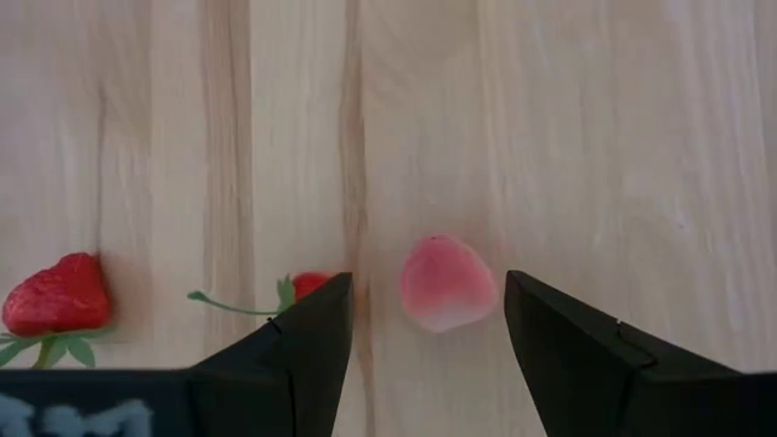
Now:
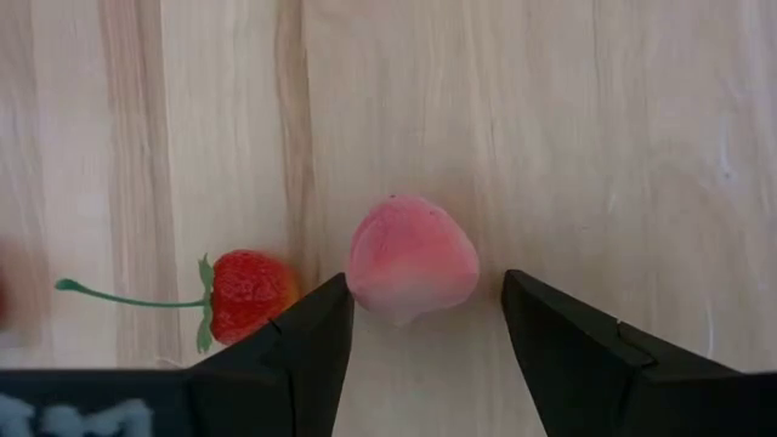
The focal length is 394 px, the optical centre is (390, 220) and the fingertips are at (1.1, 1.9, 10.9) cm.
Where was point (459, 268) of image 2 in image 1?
[483, 293]
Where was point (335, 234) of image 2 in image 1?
[382, 263]
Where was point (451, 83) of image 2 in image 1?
[473, 144]
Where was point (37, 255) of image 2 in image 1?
[143, 271]
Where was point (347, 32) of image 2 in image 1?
[395, 104]
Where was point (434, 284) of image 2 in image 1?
[462, 301]
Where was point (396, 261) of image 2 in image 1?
[437, 289]
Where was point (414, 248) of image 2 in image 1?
[451, 279]
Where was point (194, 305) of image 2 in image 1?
[270, 313]
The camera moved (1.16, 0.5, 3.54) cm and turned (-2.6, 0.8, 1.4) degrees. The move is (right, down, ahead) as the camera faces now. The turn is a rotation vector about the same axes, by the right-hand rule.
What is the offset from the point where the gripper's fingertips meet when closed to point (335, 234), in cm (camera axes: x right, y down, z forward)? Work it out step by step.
In image 1: (382, 263)
Lens distortion: small
Without the rotation = (382, 263) rotated by (2.6, -0.8, -1.4) degrees = (377, 245)
Parallax in x = 377 - 335 = 42 px
Pixels from centre = 377 - 390 = -13 px
Depth = (focal length * move right - pixels from centre * move ahead) / parallax = (394 * 1.16 - (-13) * 3.54) / 42 = (457.04 - (-46.02)) / 42 = 503.06 / 42 = 12.0 cm
Right of the camera = (x - centre x) * depth / focal length = (335 - 390) * 12.0 / 394 = -1.7 cm
Down from the camera = (y - centre y) * depth / focal length = (234 - 220) * 12.0 / 394 = 0.4 cm
Offset = (right, down, depth) - fingertips = (-1.7, 0.4, 12.0) - (1.1, 1.9, 10.9) = (-2.8, -1.5, 1.1) cm
If I closed now, would that point be between the fingertips? no
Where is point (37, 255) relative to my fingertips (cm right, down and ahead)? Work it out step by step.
In image 1: (143, 271)
Lens distortion: small
Without the rotation = (143, 271) rotated by (2.6, -0.8, -1.4) degrees = (138, 259)
Parallax in x = 138 - 37 = 101 px
Pixels from centre = 138 - 390 = -252 px
Depth = (focal length * move right - pixels from centre * move ahead) / parallax = (394 * 1.16 - (-252) * 3.54) / 101 = (457.04 - (-892.08)) / 101 = 1349.12 / 101 = 13.4 cm
Right of the camera ≈ -12.2 cm
Down from the camera ≈ 1.2 cm
Offset = (right, down, depth) - fingertips = (-12.2, 1.2, 13.4) - (1.1, 1.9, 10.9) = (-13.3, -0.7, 2.5) cm
If I closed now, would that point be between the fingertips? no
